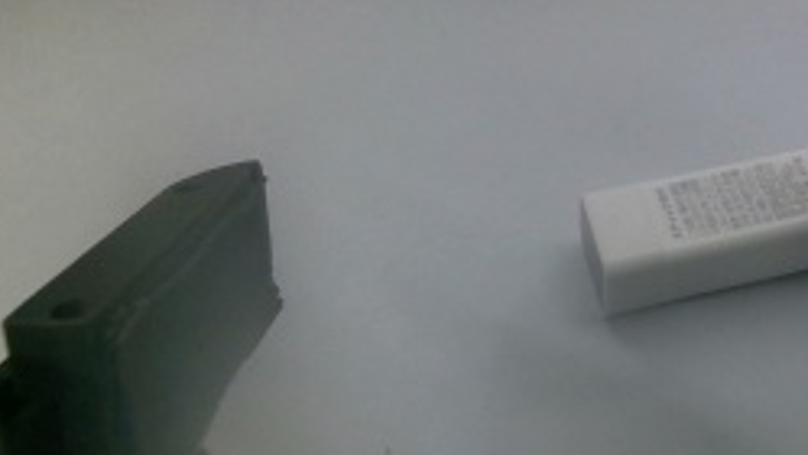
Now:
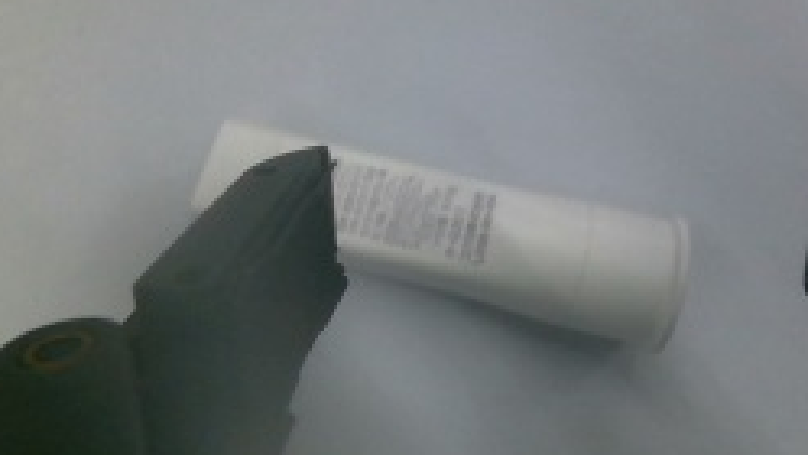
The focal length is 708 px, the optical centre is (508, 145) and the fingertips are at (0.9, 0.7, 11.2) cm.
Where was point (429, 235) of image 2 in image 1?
out of view
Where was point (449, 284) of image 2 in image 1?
out of view
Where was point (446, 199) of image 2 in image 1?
[799, 168]
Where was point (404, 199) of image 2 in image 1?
[767, 182]
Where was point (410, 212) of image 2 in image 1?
[780, 189]
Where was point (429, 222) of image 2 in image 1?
[800, 189]
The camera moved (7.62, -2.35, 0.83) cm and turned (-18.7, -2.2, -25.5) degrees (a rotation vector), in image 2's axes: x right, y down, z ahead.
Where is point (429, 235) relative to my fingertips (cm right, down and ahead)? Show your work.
Same point in image 1: out of view, so can't triangulate
Estimated depth: about 12.5 cm
Right of the camera = (x - centre x) * depth / focal length = (429 - 508) * 12.5 / 708 = -1.4 cm
Down from the camera = (y - centre y) * depth / focal length = (235 - 145) * 12.5 / 708 = 1.6 cm
From the fingertips = (right, down, depth) - fingertips = (-1.4, 1.6, 12.5) - (0.9, 0.7, 11.2) = (-2.3, 0.9, 1.3) cm
Between the fingers? maybe
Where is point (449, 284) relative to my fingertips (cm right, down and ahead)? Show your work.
Same point in image 1: out of view, so can't triangulate
Estimated depth: about 12.8 cm
Right of the camera = (x - centre x) * depth / focal length = (449 - 508) * 12.8 / 708 = -1.1 cm
Down from the camera = (y - centre y) * depth / focal length = (284 - 145) * 12.8 / 708 = 2.5 cm
From the fingertips = (right, down, depth) - fingertips = (-1.1, 2.5, 12.8) - (0.9, 0.7, 11.2) = (-2.0, 1.8, 1.6) cm
Between the fingers? no
